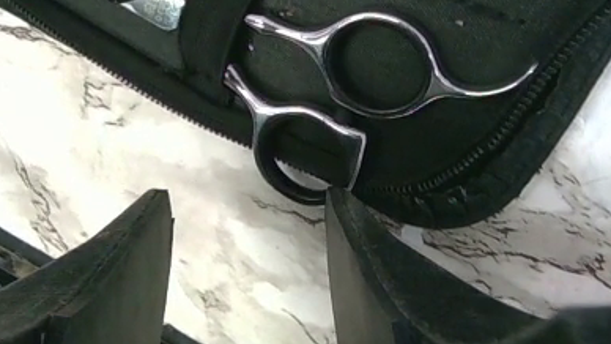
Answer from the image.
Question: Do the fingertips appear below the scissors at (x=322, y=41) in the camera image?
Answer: yes

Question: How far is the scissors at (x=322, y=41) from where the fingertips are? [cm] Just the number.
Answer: 4.2

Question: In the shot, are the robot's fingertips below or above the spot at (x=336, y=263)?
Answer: above

